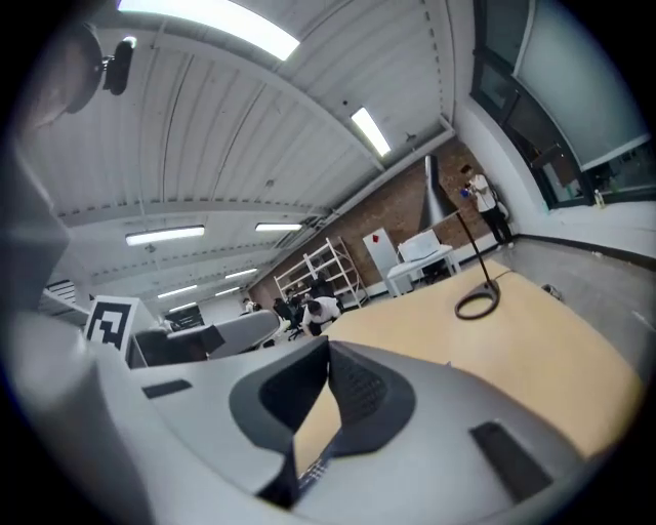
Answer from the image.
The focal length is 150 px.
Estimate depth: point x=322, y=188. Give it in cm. 323.4 cm
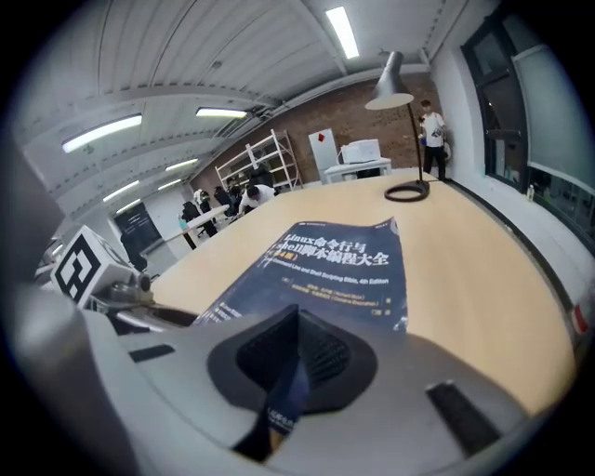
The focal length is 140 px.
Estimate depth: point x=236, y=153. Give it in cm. 457.1 cm
